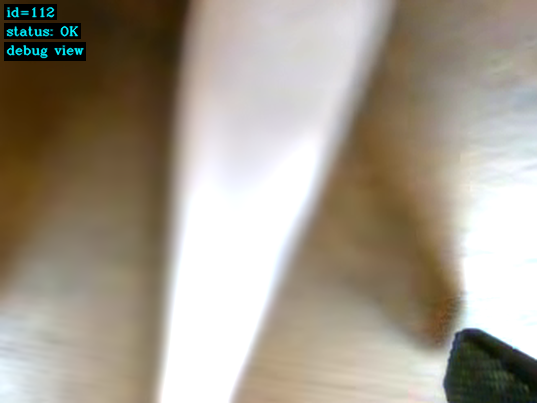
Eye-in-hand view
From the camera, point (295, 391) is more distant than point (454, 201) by 0.9 inches.
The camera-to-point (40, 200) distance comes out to 3.2 inches.
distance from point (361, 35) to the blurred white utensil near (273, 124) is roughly 0.6 inches
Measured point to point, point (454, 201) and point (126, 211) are 2.1 inches apart.
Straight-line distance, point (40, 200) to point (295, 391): 2.5 inches.
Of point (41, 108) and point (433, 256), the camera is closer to point (41, 108).
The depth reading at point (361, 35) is 2.7 inches.
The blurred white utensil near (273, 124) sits 2.9 inches from the camera.
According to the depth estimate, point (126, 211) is 3.3 inches from the camera.
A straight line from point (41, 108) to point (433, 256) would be 2.7 inches long.
